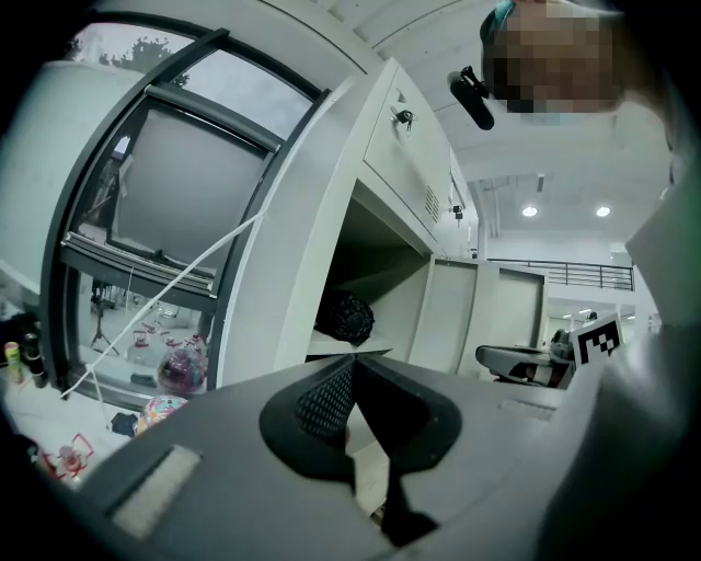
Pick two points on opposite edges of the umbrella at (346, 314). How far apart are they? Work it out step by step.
True span ~ 7.4 cm
Endpoints: (338, 340), (353, 294)
Span in the image = sqrt((353 - 338)**2 + (340 - 294)**2) = 48 px
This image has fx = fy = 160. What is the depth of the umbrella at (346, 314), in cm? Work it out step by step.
Depth = focal length * true span / span in the image = 160 * 7.4 / 48 = 24.7 cm
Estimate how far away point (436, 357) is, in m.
0.279
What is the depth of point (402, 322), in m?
0.345
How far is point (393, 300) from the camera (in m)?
0.378
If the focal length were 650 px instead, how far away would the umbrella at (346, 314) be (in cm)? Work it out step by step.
Depth = focal length * true span / span in the image = 650 * 7.4 / 48 = 100.2 cm
